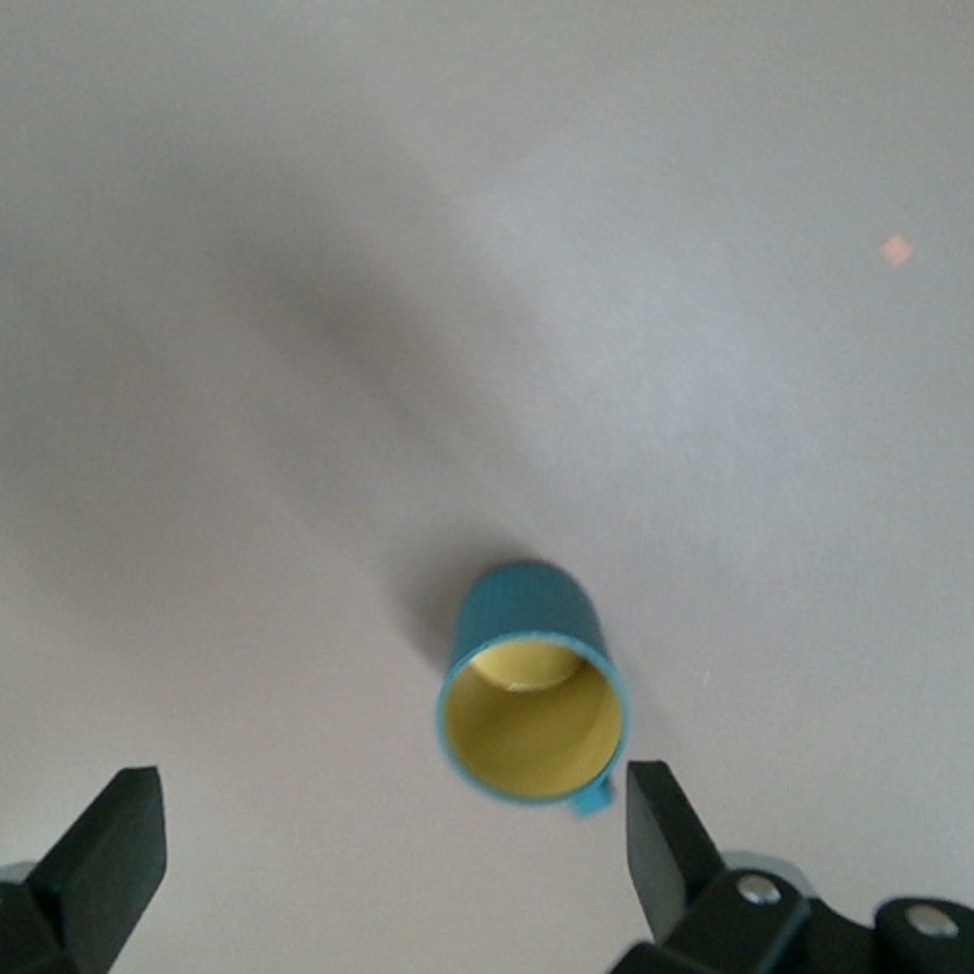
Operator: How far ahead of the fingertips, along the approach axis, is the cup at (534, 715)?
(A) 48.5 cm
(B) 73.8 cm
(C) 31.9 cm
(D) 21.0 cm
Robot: (D)
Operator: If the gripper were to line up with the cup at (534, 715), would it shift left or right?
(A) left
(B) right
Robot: (B)
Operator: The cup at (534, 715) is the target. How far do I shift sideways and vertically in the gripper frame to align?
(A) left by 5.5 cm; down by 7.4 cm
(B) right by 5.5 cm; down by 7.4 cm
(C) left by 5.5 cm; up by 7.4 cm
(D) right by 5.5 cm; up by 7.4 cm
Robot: (B)
